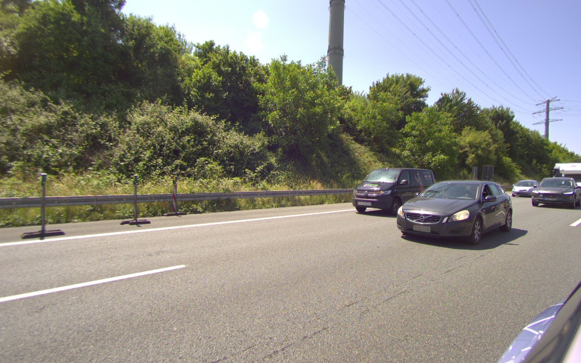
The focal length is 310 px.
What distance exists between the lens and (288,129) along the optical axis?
2447 centimetres

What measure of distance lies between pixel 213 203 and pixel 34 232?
6.66 metres

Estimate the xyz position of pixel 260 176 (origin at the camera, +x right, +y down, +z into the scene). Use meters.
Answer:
(-1.85, -0.27, 18.56)

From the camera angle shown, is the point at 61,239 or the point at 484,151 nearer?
the point at 61,239

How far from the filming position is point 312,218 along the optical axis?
36.5ft

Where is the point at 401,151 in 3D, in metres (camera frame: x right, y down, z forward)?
(13.42, -3.50, 37.10)

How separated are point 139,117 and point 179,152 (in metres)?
2.95

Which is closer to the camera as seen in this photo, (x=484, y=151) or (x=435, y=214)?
(x=435, y=214)

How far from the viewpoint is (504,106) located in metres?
73.1

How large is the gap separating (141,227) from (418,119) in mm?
35605

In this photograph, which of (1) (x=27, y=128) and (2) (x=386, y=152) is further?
(2) (x=386, y=152)

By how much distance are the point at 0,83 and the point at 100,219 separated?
10653mm

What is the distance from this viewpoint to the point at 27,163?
39.9ft

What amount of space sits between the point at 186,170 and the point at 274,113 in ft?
25.3

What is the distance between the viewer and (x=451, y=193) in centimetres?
908

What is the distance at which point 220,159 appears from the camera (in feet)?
58.5

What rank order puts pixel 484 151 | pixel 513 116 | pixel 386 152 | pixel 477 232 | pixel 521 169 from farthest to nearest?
pixel 513 116 → pixel 521 169 → pixel 484 151 → pixel 386 152 → pixel 477 232

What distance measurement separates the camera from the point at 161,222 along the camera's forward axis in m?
9.78

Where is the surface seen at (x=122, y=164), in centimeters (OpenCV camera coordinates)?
(-786, -77, 1424)

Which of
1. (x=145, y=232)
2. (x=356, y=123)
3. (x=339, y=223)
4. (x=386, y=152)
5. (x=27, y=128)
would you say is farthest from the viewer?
(x=356, y=123)

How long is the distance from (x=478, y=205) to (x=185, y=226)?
7.73 metres

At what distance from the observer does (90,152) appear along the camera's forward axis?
14.5 m

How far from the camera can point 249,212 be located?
12.6 metres
